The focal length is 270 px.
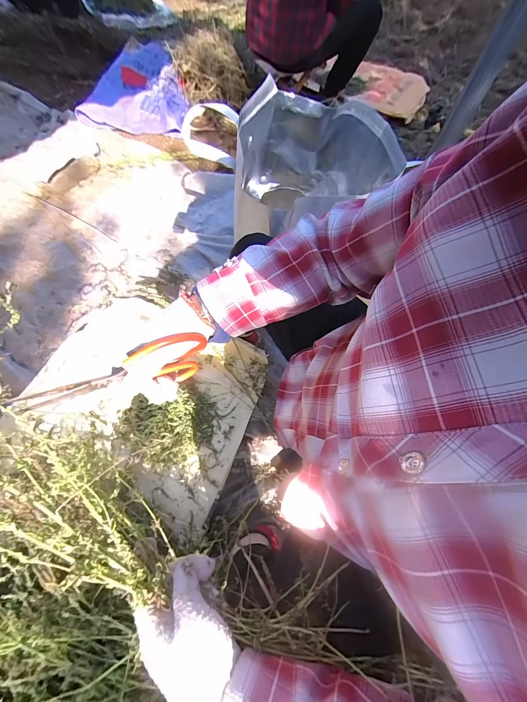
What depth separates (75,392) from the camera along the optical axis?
293mm

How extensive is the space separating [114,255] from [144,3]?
1.51 metres

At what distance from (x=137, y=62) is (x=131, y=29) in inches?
12.19

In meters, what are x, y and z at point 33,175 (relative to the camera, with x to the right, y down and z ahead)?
(-0.963, -0.734, 1.146)

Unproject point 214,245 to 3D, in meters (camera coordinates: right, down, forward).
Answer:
(-0.184, -0.396, 1.026)

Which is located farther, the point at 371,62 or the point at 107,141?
the point at 371,62

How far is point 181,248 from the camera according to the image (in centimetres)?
101.8

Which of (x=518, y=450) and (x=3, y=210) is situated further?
(x=3, y=210)

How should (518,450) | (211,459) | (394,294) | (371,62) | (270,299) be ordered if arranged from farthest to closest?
1. (371,62)
2. (211,459)
3. (270,299)
4. (394,294)
5. (518,450)

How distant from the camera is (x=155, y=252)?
1028mm

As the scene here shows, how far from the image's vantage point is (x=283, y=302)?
0.33m

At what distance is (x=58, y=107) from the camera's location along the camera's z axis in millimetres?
1349

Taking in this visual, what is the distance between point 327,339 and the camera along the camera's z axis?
0.40 meters

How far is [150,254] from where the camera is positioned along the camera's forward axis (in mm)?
1016

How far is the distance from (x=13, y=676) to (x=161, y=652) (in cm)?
39.9

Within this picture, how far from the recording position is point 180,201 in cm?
113.4

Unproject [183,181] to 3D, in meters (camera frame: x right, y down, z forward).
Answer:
(-0.344, -0.728, 1.175)

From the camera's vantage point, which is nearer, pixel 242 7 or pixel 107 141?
pixel 107 141

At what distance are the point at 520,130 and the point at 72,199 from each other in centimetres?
138.9

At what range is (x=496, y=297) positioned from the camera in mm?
155

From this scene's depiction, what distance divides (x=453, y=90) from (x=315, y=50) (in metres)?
1.36

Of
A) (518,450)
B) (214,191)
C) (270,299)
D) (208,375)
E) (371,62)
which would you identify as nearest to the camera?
(518,450)

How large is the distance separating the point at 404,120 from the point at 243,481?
202.7 centimetres
